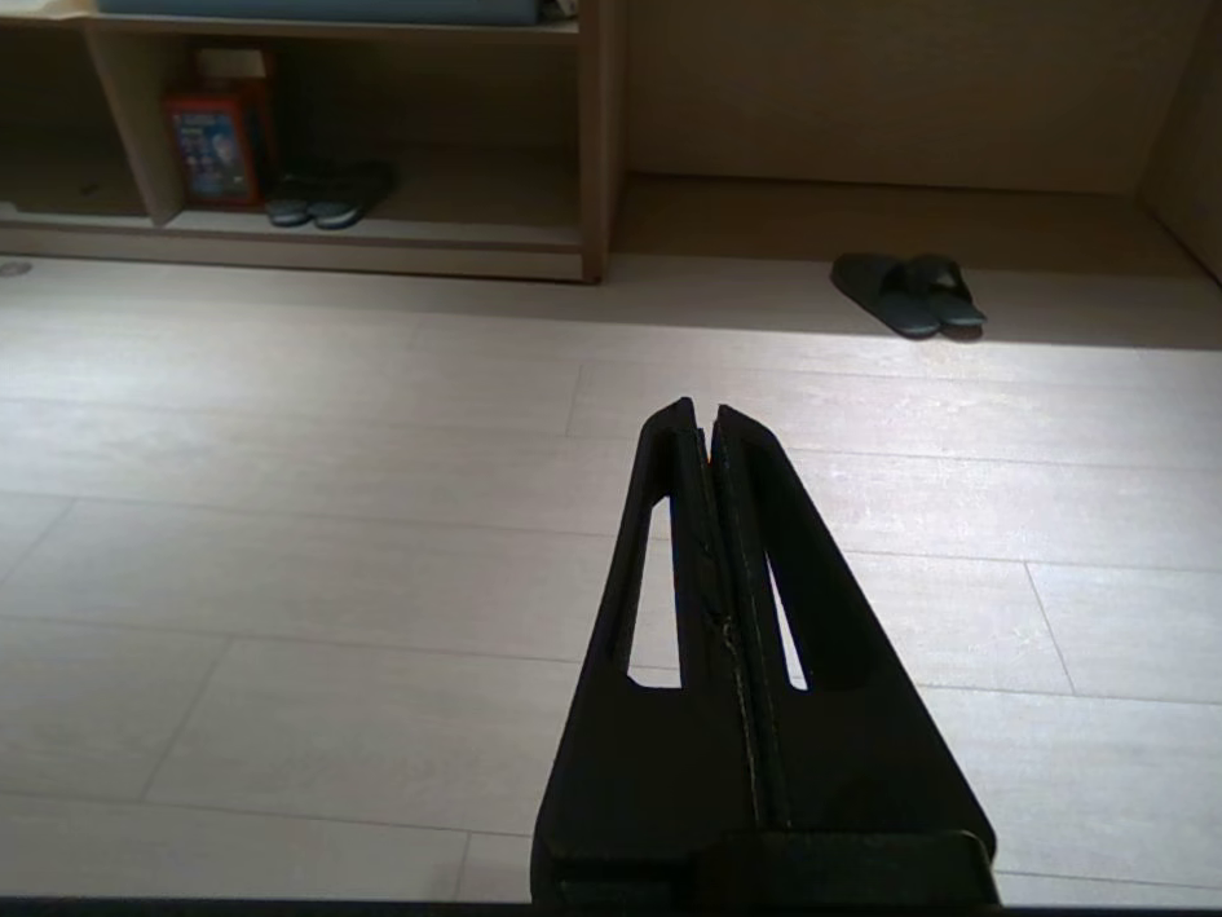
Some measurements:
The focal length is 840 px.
Would you say the slippers at (905,302) is narrower than 4 inches? -> No.
Does the slippers at (905,302) have to shift right or left so it's in the horizontal middle of the photo? -> left
